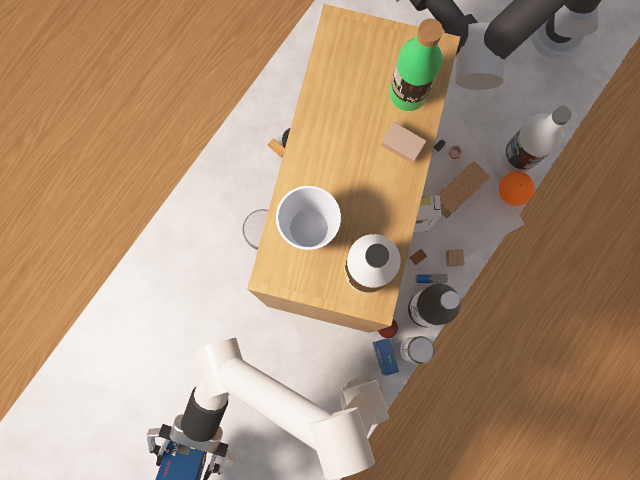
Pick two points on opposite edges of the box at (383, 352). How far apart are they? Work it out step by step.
Physical span ~ 6.8 cm
Edges: (380, 340), (390, 374)
Span in the image = sqrt((390 - 380)**2 + (374 - 340)**2) = 35 px
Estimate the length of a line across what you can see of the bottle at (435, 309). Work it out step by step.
Physical span ~ 7.1 cm
Edges: (425, 288), (442, 323)
Span in the image = sqrt((442 - 425)**2 + (323 - 288)**2) = 39 px
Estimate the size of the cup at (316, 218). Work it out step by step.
Physical span ~ 8.9 cm
Edges: (276, 218), (340, 218)
Span in the image = 340 - 276 = 64 px
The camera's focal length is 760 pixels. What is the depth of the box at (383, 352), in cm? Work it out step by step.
Distance = focal length * physical span / span in the image = 760 * 6.8 / 35 = 147.7 cm
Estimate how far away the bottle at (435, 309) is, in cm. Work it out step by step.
Distance = focal length * physical span / span in the image = 760 * 7.1 / 39 = 138.4 cm
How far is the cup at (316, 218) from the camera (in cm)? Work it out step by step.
Distance = focal length * physical span / span in the image = 760 * 8.9 / 64 = 105.7 cm
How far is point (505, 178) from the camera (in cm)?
158.5
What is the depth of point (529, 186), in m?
1.570
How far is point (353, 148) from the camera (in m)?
1.159
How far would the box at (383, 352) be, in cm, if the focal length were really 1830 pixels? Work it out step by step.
Distance = focal length * physical span / span in the image = 1830 * 6.8 / 35 = 355.5 cm
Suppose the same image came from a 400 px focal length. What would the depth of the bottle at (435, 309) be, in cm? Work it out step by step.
Distance = focal length * physical span / span in the image = 400 * 7.1 / 39 = 72.8 cm
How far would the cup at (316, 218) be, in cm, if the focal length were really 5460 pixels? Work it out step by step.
Distance = focal length * physical span / span in the image = 5460 * 8.9 / 64 = 759.3 cm
